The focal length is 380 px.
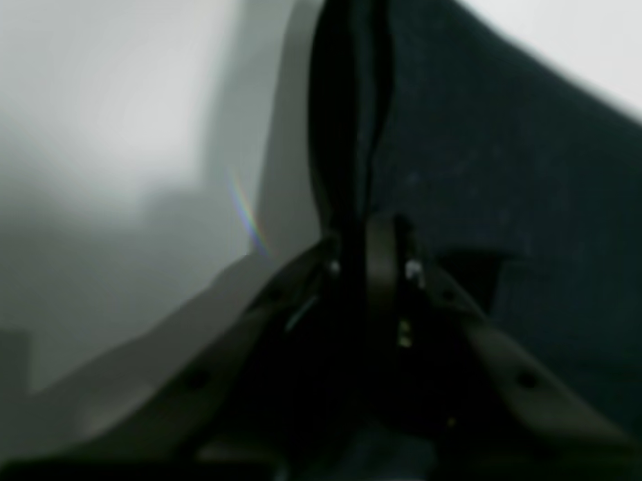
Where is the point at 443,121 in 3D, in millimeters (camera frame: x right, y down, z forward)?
(49, -47, 145)

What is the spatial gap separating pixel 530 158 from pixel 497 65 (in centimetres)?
4.2

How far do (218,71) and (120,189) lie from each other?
5.4 cm

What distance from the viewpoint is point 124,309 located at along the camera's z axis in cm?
13.3

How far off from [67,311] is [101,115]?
0.065 m

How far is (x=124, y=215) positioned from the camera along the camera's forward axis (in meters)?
0.135

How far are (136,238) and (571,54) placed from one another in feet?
0.682

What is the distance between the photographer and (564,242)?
0.507ft

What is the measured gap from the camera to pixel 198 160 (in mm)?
140

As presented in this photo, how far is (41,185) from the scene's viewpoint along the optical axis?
131 mm

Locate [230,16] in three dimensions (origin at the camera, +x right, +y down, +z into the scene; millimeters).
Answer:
(-33, -84, 145)

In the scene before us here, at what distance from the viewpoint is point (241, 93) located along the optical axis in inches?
5.66

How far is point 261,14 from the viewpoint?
14.7 centimetres

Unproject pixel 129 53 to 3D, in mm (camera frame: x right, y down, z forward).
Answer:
(-65, -65, 138)

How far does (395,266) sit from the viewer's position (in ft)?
0.322

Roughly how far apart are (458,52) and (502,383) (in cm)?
13.6

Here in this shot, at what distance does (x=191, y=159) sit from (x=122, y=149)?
0.022 m

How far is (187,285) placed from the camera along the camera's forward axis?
0.136 meters
